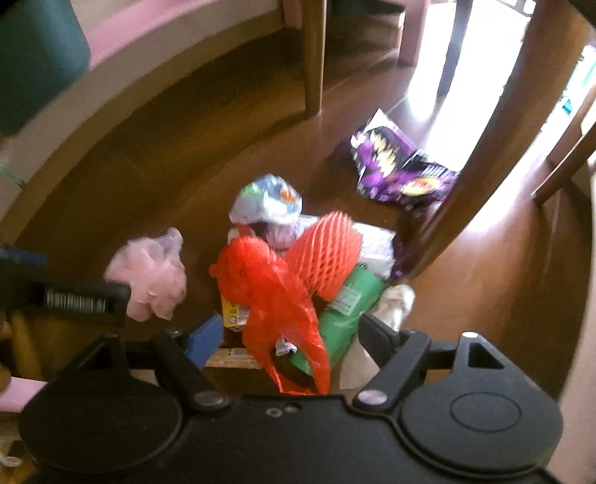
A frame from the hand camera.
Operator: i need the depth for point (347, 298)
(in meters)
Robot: 0.305 m
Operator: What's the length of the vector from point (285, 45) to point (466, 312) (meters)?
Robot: 0.806 m
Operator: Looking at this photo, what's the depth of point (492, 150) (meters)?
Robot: 0.164 m
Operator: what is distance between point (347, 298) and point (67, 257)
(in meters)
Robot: 0.564 m
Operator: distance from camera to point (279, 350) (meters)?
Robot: 0.288 m
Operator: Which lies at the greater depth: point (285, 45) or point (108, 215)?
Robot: point (285, 45)
